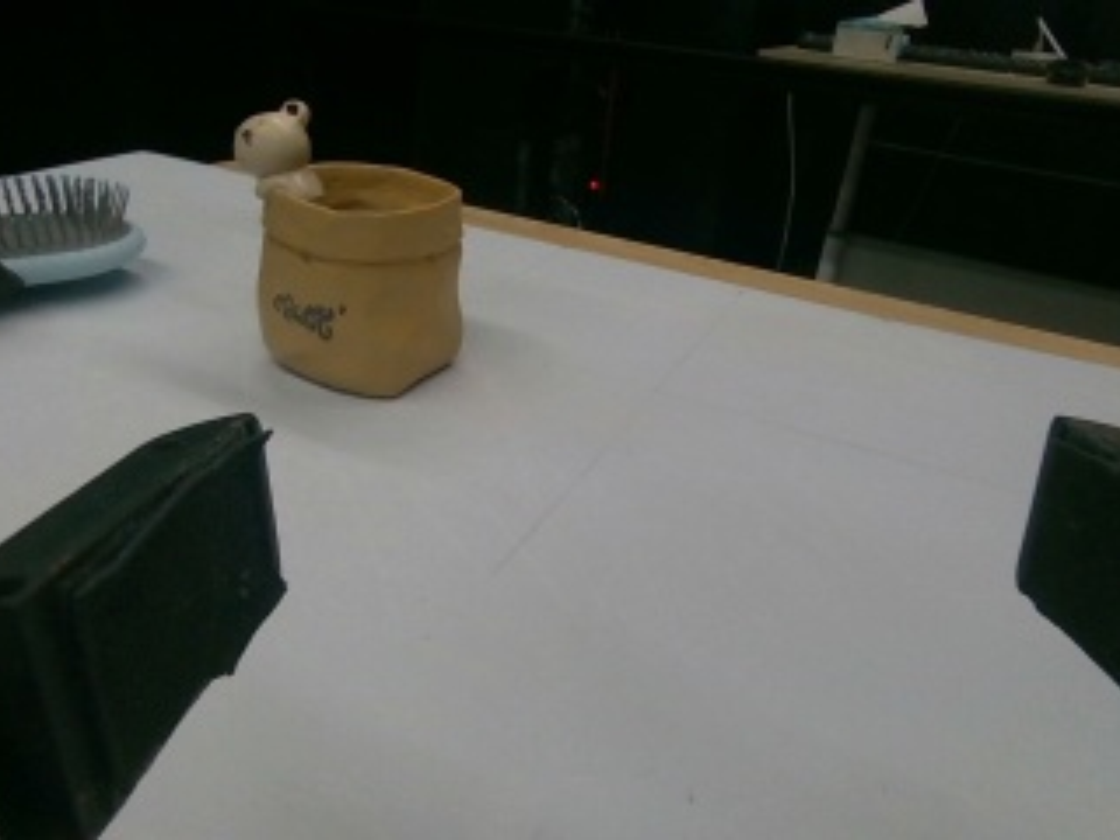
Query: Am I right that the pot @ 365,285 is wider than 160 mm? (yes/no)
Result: No
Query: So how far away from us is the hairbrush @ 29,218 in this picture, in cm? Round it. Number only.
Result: 37
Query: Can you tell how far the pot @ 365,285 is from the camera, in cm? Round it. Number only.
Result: 28
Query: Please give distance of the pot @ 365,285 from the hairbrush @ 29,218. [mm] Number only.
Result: 213
